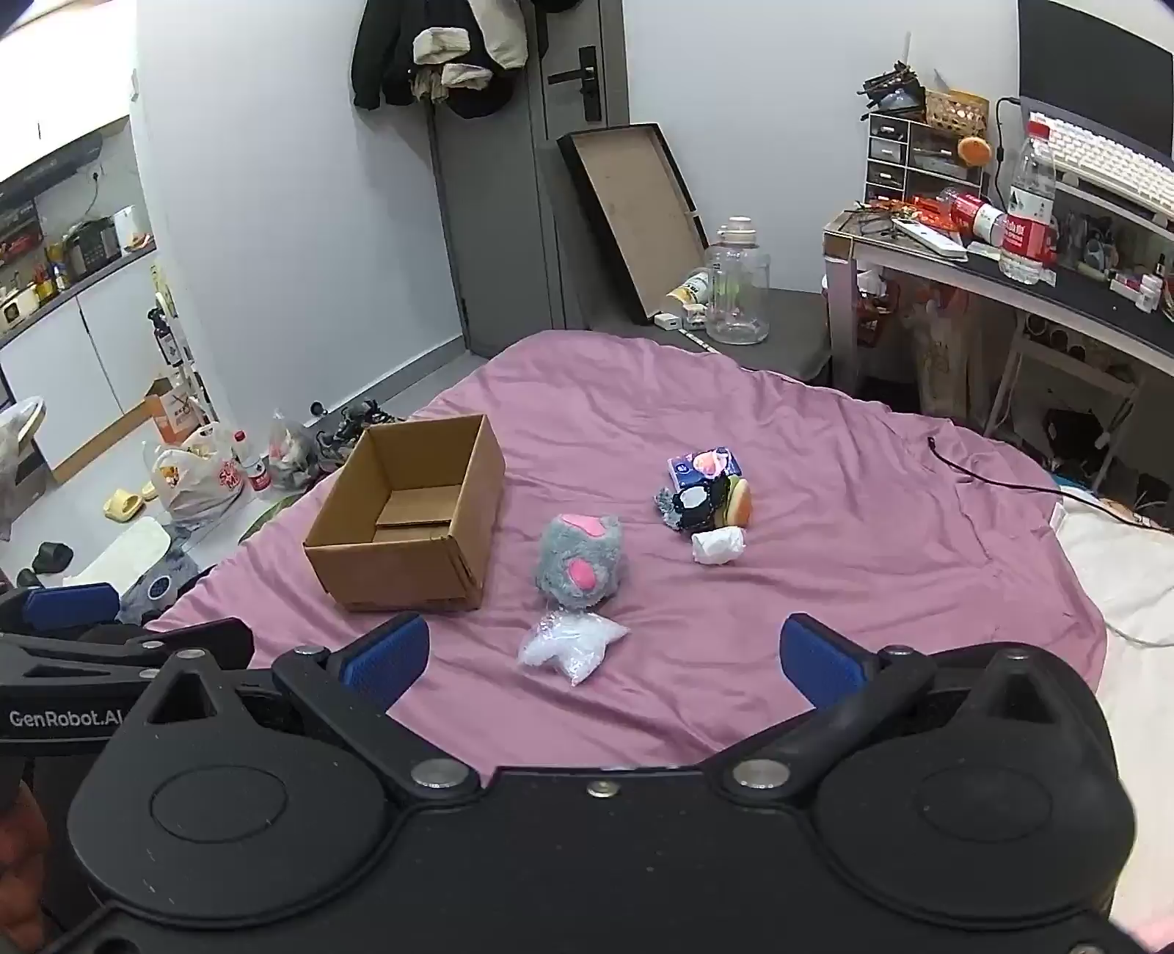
Could a parallel gripper set to 5 inches close around the grey plush toy? -> Yep
What's the depth of the pink bedsheet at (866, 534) in this frame? (Unit: inches) A rough figure will do. -> 20 inches
Along the viewing direction, how far away is the cardboard box at (401, 508)? (Unit: inches) A rough figure will do. -> 25 inches
